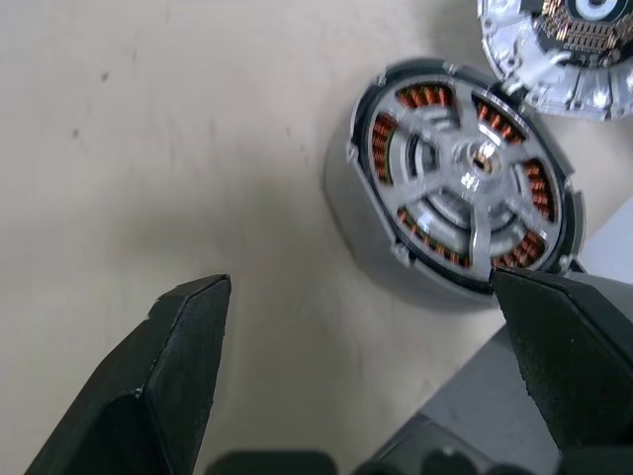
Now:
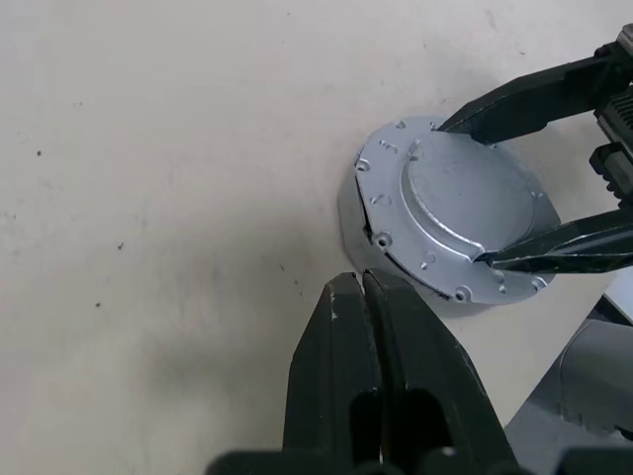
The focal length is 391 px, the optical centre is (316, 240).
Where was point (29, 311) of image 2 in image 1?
out of view
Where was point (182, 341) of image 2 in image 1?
[159, 205]
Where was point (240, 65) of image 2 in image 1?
out of view
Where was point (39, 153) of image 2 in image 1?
out of view
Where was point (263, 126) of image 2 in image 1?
out of view
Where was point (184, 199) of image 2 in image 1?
[173, 50]
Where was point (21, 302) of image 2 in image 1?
out of view
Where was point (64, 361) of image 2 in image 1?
[16, 206]
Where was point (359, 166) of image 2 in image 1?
moved
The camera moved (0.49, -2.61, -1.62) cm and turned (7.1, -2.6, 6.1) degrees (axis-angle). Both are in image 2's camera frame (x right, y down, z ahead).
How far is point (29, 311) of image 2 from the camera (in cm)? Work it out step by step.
Match in image 1: out of view, so can't triangulate
Depth by eye ≈ 12.4 cm
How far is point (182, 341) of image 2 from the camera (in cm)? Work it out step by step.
Match in image 1: (159, 205)
Lens distortion: small
With the camera's turn undone = (159, 205) rotated by (-7.1, 2.6, -6.1) degrees = (179, 269)
Disparity in y = 269 - 341 = -72 px
Pixels from centre = 269 - 240 = 29 px
Depth = (focal length × move down - pixels from centre × move ahead) / disparity = (391 × (-2.61) - 29 × (-1.62)) / (-72) = (-1020.51 - (-46.98)) / (-72) = -973.53 / (-72) = 13.5 cm
